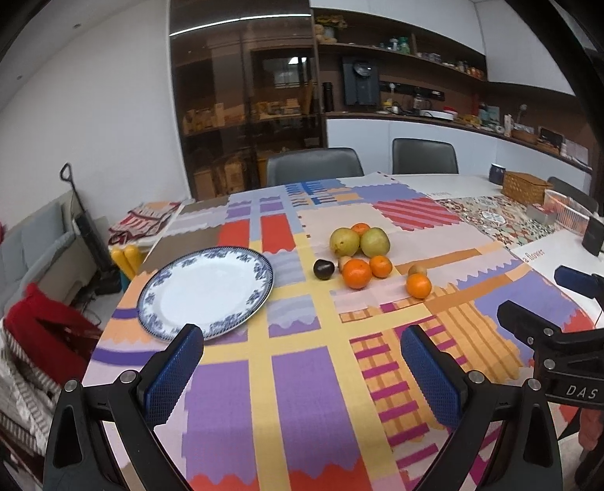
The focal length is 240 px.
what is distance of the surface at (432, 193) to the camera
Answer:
67 cm
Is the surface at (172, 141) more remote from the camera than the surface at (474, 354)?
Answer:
Yes
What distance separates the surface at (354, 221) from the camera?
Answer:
51 cm
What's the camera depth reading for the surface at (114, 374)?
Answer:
20 cm
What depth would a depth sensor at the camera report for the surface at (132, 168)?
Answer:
140 cm
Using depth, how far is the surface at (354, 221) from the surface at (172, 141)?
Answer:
152 cm
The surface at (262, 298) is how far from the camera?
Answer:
30 cm
